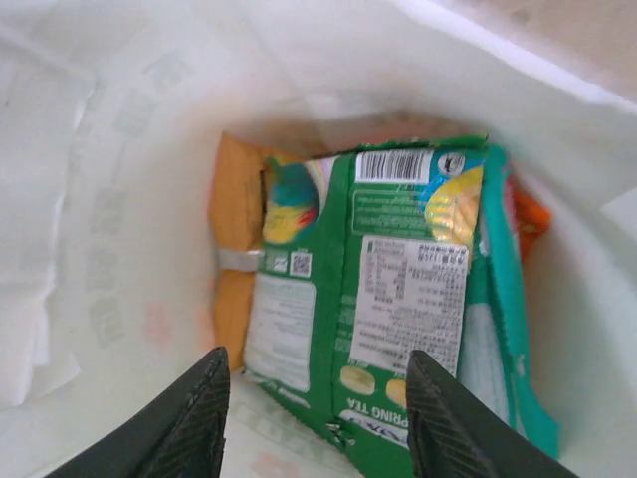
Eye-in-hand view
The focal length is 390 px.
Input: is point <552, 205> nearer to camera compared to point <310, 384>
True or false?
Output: true
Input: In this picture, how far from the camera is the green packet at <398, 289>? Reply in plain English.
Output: It's 18 cm away.
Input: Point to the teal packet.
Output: <503, 358>
